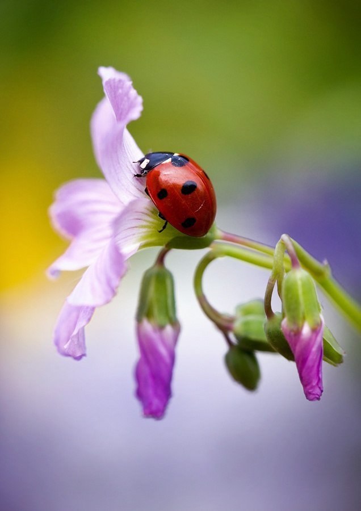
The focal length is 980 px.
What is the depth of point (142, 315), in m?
0.074
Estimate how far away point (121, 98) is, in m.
0.065
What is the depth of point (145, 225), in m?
0.071
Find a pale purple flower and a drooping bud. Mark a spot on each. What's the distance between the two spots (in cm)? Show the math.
Pale purple flower: pixel (103, 215), depth ~ 7.3 cm
Drooping bud: pixel (156, 340), depth ~ 7.3 cm
Offset in the image plane ~ 1.0 cm
Depth offset = 7.3 - 7.3 = 0.0 cm
Distance = sqrt(offset in the image plane**2 + depth offset**2) = sqrt(1.0**2 + 0.0**2) = 1.0 cm
